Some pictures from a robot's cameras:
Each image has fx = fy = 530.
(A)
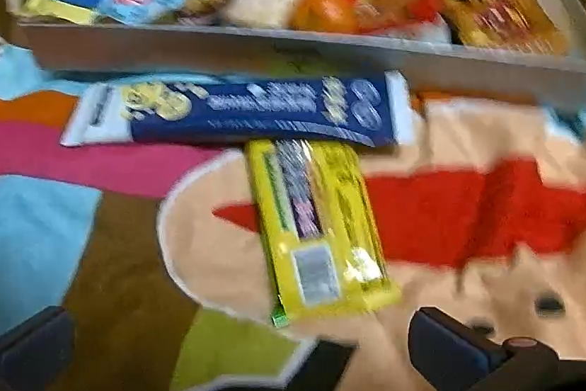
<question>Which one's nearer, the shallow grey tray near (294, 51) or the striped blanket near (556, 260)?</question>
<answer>Should be the striped blanket.</answer>
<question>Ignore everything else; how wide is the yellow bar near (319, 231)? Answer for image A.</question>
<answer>Close to 5.3 cm.</answer>
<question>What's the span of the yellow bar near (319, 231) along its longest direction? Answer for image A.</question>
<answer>around 8.4 cm</answer>
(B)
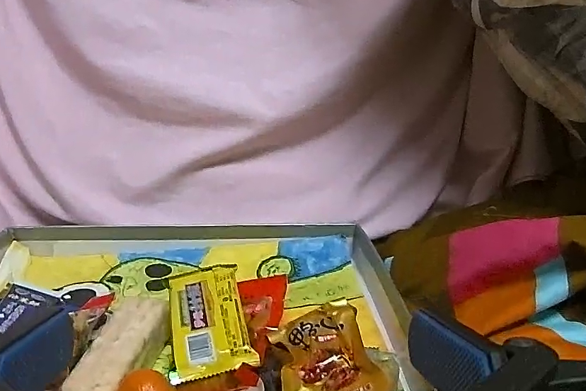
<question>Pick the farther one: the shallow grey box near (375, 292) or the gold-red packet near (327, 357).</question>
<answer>Looks like the shallow grey box.</answer>
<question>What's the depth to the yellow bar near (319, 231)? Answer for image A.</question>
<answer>It's 23.4 cm away.</answer>
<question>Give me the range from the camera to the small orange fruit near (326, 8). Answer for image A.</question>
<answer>Roughly 26.8 cm from the viewpoint.</answer>
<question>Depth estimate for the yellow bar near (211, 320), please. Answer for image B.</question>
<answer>Close to 35.0 cm.</answer>
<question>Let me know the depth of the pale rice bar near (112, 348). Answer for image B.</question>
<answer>I'd estimate 32.7 cm.</answer>
